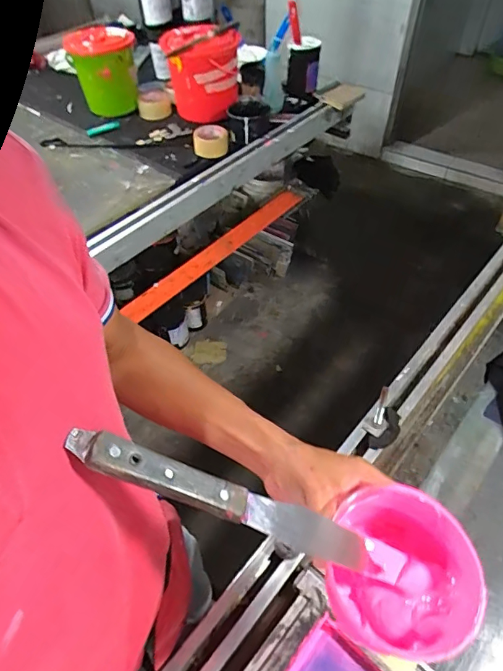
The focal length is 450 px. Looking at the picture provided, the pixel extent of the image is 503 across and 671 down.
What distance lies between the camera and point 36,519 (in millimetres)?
254

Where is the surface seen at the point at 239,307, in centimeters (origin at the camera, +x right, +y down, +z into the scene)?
(-5.0, -11.7, 187.7)

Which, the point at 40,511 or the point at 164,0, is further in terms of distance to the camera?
the point at 164,0

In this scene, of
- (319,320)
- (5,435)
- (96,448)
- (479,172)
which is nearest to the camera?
(5,435)

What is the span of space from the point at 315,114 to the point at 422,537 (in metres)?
1.16

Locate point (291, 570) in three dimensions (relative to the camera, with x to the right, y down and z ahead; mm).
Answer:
(51, 299, 572)

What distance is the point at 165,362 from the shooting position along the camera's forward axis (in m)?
0.49

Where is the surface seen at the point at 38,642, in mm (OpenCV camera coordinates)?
(-131, 189, 277)

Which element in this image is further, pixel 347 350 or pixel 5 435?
pixel 347 350

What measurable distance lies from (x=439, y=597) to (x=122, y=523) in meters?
0.26

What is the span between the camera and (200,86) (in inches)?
46.83

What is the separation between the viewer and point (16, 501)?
0.784ft

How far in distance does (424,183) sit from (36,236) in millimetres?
2399

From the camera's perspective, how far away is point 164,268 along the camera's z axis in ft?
4.69

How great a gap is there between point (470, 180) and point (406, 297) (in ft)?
2.51

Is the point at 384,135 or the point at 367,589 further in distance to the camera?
the point at 384,135

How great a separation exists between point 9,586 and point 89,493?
0.07m

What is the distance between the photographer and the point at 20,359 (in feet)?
0.83

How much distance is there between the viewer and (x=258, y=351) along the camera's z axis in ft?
5.82

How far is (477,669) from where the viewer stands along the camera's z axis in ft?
1.73

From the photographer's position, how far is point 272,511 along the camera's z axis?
1.081 feet

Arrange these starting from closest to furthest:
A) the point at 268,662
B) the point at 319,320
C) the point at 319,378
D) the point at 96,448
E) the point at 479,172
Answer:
the point at 96,448
the point at 268,662
the point at 319,378
the point at 319,320
the point at 479,172

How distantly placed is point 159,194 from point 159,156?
5.78 inches
